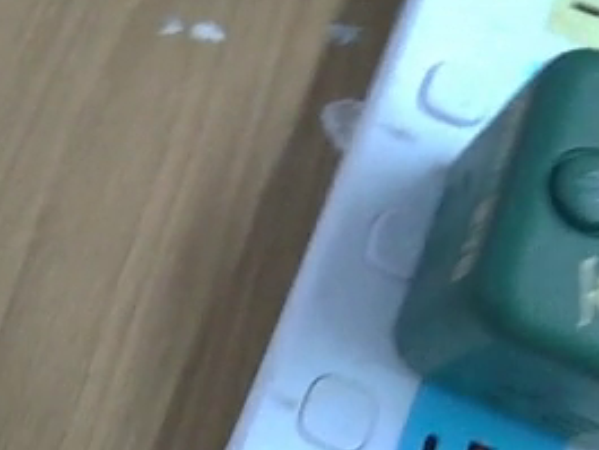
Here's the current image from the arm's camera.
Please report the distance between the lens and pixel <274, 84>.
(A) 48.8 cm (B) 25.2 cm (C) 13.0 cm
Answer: (B) 25.2 cm
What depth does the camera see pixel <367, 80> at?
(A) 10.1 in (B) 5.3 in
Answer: (A) 10.1 in
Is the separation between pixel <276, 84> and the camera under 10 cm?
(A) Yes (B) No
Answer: (B) No
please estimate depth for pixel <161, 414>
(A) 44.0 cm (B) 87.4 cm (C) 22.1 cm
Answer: (C) 22.1 cm
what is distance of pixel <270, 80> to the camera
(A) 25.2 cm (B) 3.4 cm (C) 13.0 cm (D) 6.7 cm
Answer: (A) 25.2 cm
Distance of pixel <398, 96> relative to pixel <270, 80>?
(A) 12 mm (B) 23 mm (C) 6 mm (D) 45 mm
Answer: (D) 45 mm
